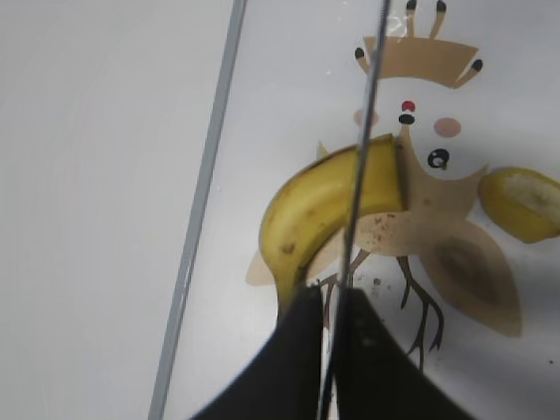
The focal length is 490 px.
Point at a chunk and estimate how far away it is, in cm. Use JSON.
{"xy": [532, 203], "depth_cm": 22.5}
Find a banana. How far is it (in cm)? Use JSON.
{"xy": [318, 205], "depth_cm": 23.4}
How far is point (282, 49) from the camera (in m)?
0.28
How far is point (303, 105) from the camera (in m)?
0.27
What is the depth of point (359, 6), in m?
0.27
